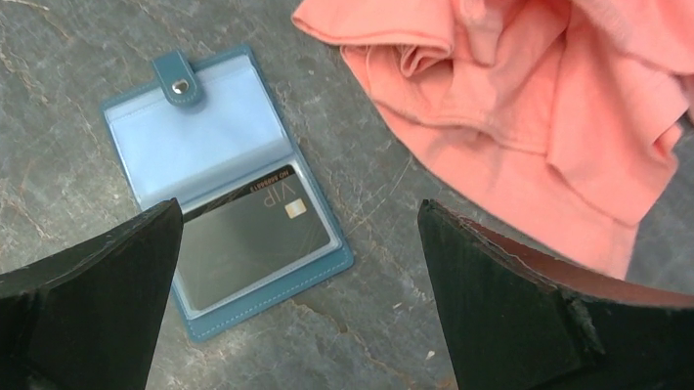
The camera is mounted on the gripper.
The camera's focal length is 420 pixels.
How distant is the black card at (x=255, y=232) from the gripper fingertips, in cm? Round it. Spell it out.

ten centimetres

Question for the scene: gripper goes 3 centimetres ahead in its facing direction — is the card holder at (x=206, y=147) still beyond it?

yep

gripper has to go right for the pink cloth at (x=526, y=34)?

yep

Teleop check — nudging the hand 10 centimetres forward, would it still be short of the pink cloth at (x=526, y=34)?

yep

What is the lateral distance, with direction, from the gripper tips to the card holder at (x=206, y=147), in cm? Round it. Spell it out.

left by six centimetres

